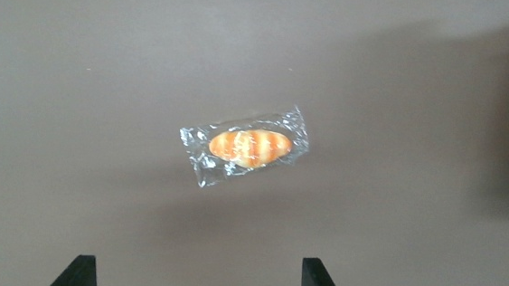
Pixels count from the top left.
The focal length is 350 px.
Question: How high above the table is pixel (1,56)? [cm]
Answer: It's 0.0cm up.

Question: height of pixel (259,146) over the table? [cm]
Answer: It's 2.2cm up.

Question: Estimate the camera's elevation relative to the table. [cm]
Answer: The camera is at 59.5cm.

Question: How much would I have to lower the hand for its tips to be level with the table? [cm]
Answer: I'd estimate 43.8cm.

